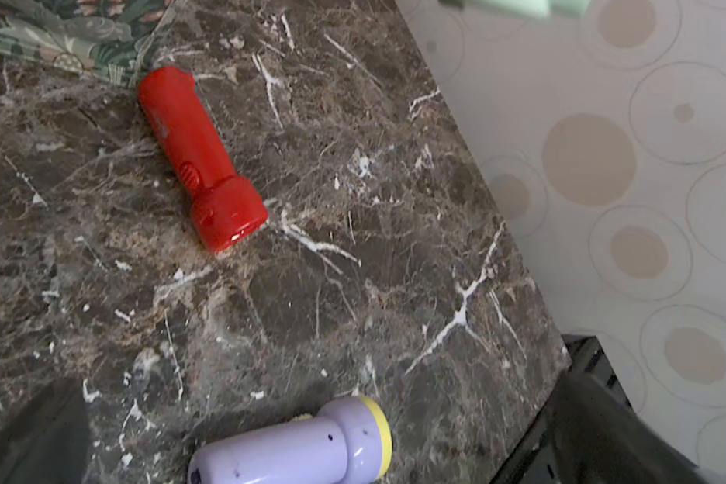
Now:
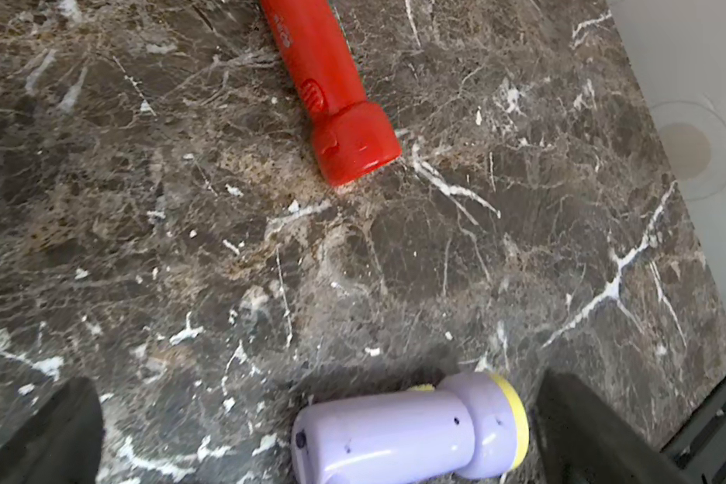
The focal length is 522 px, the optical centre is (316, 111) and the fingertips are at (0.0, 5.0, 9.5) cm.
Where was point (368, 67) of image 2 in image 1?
[238, 149]
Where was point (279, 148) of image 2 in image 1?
[163, 224]
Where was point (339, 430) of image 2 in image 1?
[228, 459]
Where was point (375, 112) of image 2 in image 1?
[245, 184]
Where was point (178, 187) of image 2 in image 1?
[70, 267]
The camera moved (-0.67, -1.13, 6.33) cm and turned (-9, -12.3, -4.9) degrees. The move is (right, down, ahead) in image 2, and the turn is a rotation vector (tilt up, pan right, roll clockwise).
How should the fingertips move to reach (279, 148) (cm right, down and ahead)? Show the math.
Match in image 1: (163, 224)
Lens distortion: small, but non-square pixels can throw off triangulation
Depth by eye ≈ 29.4 cm
Right of the camera ≈ -2.1 cm
Down from the camera ≈ 1.9 cm
Offset = (right, down, depth) - fingertips = (-2.1, 1.9, 29.4) - (0.0, 5.0, 9.5) = (-2.1, -3.1, 19.9) cm
Would closing now pinch that exact spot? no
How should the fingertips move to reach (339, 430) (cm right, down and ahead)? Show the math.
Match in image 1: (228, 459)
Lens distortion: small
Corrected for the turn = (228, 459) rotated by (9, 12.3, 4.9) degrees = (320, 343)
Shift in y = 343 - 430 = -87 px
Pixels from centre = 343 - 111 = 232 px
Depth = (focal length · move down - pixels from centre · move ahead) / shift = (522 · (-1.13) - 232 · 6.33) / (-87) = (-589.86 - 1468.56) / (-87) = -2058.42 / (-87) = 23.7 cm
Right of the camera ≈ 1.0 cm
Down from the camera ≈ 13.6 cm
Offset = (right, down, depth) - fingertips = (1.0, 13.6, 23.7) - (0.0, 5.0, 9.5) = (1.0, 8.6, 14.2) cm
Would closing now pinch that exact spot? no
